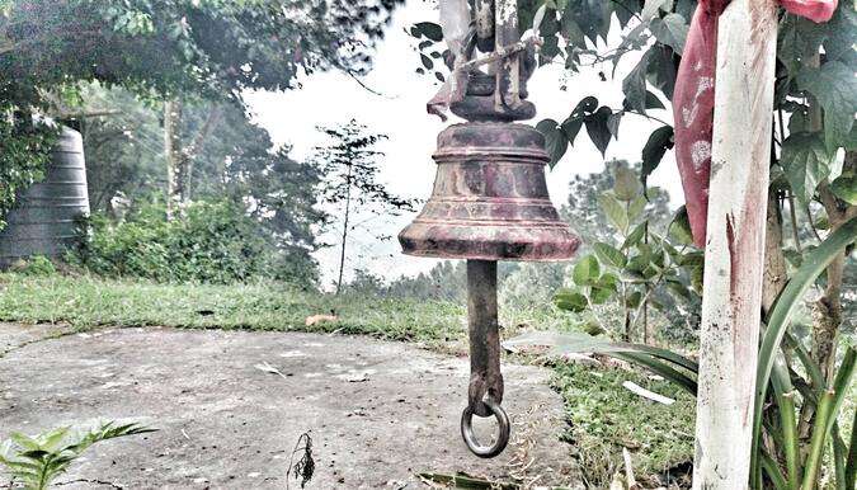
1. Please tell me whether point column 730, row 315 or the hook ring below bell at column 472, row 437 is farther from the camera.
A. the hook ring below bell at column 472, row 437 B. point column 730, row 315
A. the hook ring below bell at column 472, row 437
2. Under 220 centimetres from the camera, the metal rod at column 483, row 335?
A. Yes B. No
A. Yes
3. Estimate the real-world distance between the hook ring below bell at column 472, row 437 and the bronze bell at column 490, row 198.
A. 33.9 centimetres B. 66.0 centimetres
A. 33.9 centimetres
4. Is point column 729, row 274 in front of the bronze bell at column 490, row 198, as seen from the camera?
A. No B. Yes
B. Yes
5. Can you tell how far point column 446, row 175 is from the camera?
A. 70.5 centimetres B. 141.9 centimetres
B. 141.9 centimetres
